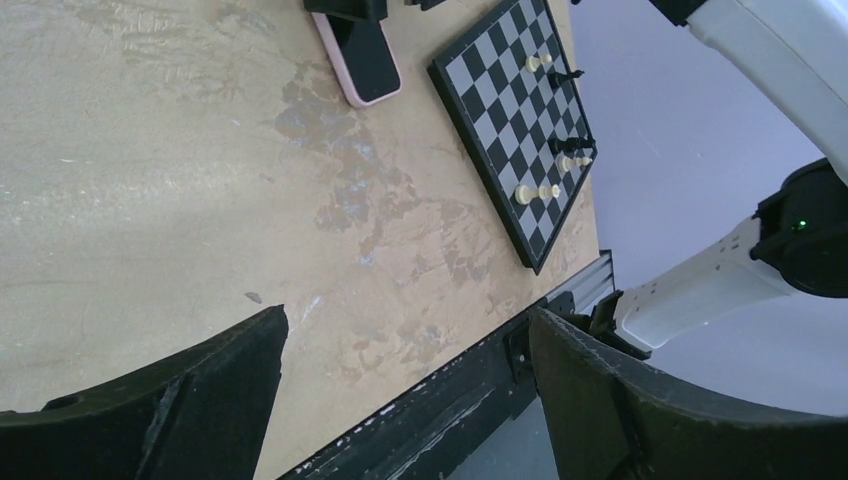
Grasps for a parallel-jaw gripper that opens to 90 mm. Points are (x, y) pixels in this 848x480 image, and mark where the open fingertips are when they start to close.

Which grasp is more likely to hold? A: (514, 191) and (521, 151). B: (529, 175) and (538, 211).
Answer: B

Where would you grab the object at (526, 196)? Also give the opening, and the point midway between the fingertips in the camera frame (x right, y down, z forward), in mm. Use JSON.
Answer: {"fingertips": [[534, 177], [535, 209]], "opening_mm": 40, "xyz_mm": [133, -64, 549]}

